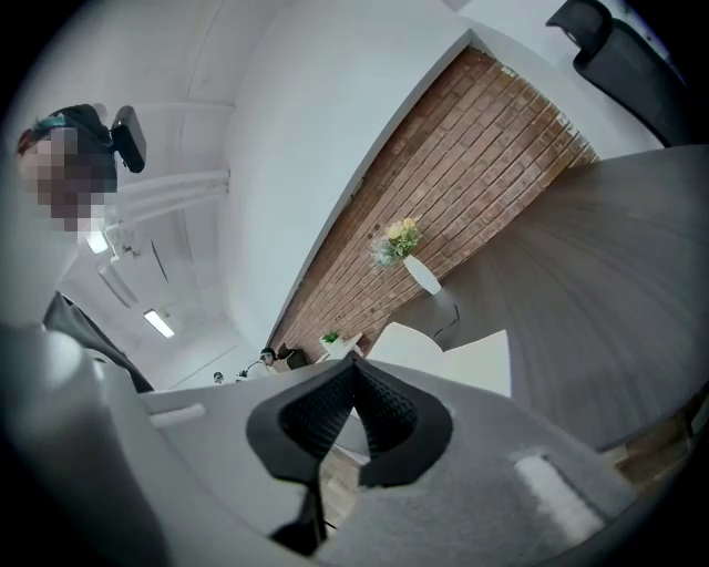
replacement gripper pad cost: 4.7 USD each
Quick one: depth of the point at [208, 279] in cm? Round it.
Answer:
Approx. 256 centimetres.
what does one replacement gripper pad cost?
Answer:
One replacement gripper pad costs 4.7 USD.
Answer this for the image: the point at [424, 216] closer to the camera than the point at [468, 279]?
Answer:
No.
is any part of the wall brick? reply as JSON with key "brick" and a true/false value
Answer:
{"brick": true}
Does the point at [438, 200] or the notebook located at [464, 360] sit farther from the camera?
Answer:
The point at [438, 200].
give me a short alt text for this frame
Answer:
Gripper view of an indoor table
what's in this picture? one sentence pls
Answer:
A tilted fisheye view past a black gripper shows a dark grey tabletop with an open white book or pad and a vase of flowers, a brick wall section behind, and a person with a blurred face off to the left.
